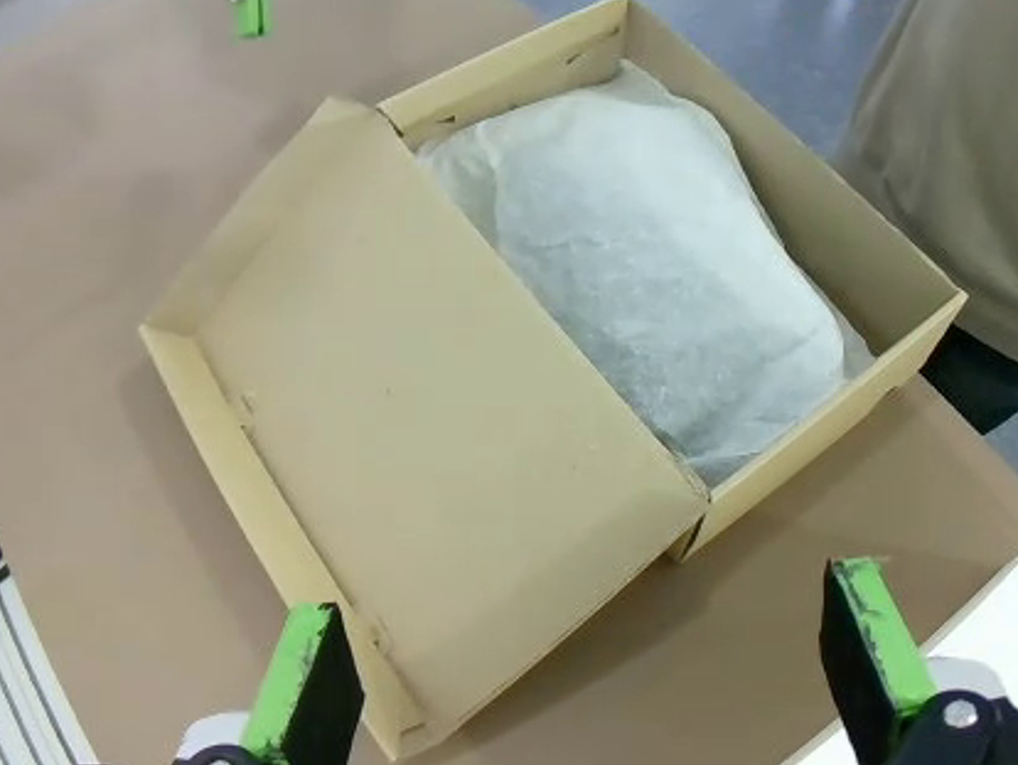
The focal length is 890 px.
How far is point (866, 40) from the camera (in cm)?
222.1
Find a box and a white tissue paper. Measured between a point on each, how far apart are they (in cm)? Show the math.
Box: at (426, 466), depth ≈ 48.8 cm
White tissue paper: at (611, 195), depth ≈ 56.3 cm
Offset in the image plane ≈ 19.1 cm
Depth offset = 56.3 - 48.8 = 7.5 cm
Straight-line distance = √(offset in the image plane² + depth offset²) = √(19.1² + 7.5²) = 20.5 cm
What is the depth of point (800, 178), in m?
0.571
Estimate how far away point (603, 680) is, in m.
0.486
